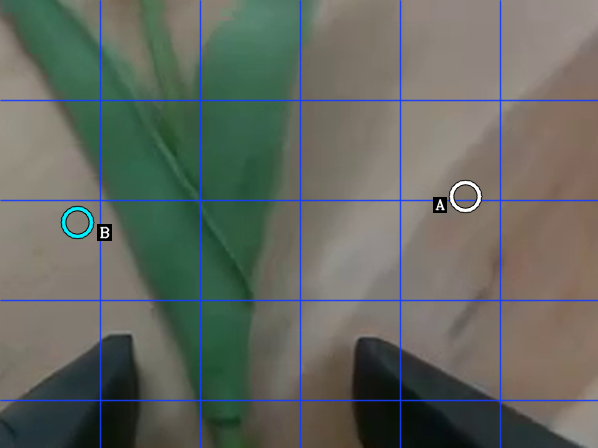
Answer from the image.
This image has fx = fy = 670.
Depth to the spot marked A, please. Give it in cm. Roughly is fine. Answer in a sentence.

The spot marked A lies at roughly 11 cm from the camera.

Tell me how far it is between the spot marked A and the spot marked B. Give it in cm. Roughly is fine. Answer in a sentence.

The actual distance between the spot marked A and the spot marked B is close to 6 cm.

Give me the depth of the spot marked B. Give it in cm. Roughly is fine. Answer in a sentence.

From the viewpoint of this photo, the spot marked B is 10 cm away.

